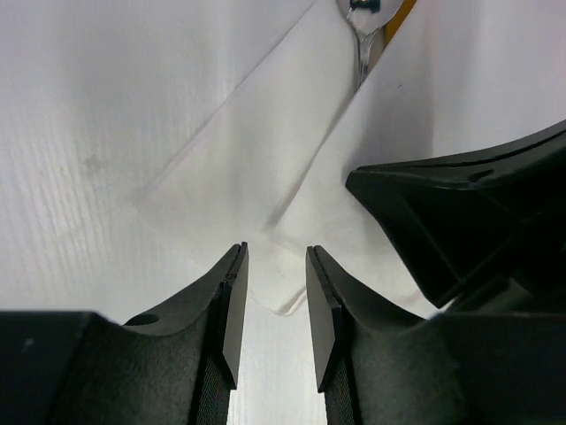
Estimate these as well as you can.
Looking down the gripper's axis, the fingertips are behind the napkin at pixel x=469, y=77 by 0.12m.
The fingertips would draw level with the spoon after a forward move of 0.12m.
Compared with the fingertips, the spoon sits off to the side by 0.05m to the right.
With respect to the gripper tips, the lateral displacement of the napkin at pixel x=469, y=77 is 0.12m to the right.
